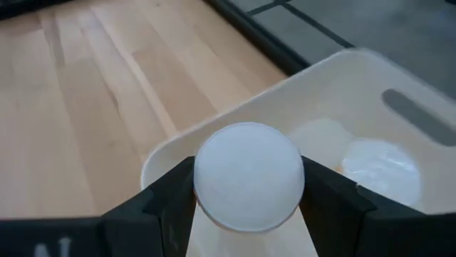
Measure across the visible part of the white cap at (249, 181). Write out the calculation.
Real span ≈ 4.4 cm
Edges: (249, 123), (249, 231)
Span in the image = 231 - 123 = 108 px
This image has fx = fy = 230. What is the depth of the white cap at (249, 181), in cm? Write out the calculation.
Depth = focal length * real span / span in the image = 230 * 4.4 / 108 = 9.4 cm
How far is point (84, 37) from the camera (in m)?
0.338
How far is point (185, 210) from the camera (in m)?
0.080
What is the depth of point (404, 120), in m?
0.184
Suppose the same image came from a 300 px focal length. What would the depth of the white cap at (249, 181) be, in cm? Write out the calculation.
Depth = focal length * real span / span in the image = 300 * 4.4 / 108 = 12.2 cm
